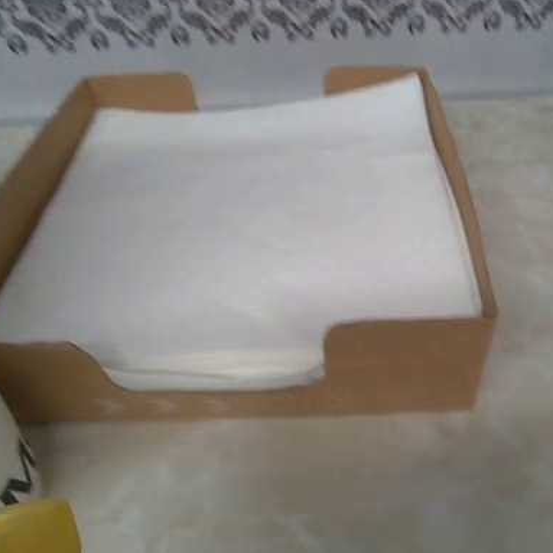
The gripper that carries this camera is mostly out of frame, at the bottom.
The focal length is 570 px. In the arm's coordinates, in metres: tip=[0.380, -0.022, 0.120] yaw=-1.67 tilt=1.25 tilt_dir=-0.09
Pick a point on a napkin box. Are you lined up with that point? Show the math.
Napkin box: pixel (403, 357)
Where the gripper would land if lowered vertically: below the picture
Gap right in the picture ~ 0.017 m
Gap up in the picture ~ 0.098 m
Picture right, in the arm's axes = (cos(yaw), sin(yaw)) = (cos(-1.67), sin(-1.67)) = (-0.099, -0.995)
Picture up, in the arm's axes = (-sin(yaw), cos(yaw)) = (0.995, -0.099)
Move = gap right * picture right + gap up * picture up = 0.017 * (-0.099, -0.995) + 0.098 * (0.995, -0.099) = (0.096, -0.027) m
Target = tip + move = (0.380, -0.022) + (0.096, -0.027) = (0.476, -0.049) m
Length of the move = sqrt(0.096**2 + (-0.027)**2) = 0.100 m
Lined up (within 0.02 m)? 0.100 >= 0.02, so no
